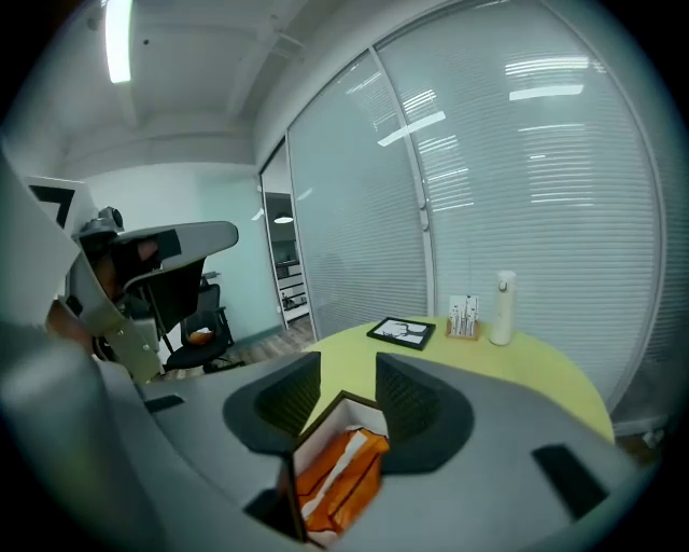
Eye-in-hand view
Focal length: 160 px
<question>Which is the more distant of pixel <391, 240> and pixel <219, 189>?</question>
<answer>pixel <219, 189></answer>
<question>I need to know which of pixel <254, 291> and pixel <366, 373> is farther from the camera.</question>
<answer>pixel <254, 291></answer>
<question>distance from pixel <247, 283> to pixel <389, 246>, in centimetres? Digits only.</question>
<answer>154</answer>
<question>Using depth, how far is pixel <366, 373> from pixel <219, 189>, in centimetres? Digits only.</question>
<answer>203</answer>
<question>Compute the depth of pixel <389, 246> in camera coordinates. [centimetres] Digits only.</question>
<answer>74</answer>
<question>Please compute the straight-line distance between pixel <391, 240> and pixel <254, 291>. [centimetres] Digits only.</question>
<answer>156</answer>
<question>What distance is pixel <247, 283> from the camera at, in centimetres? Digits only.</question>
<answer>158</answer>
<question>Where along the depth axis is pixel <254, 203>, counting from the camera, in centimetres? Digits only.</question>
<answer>160</answer>
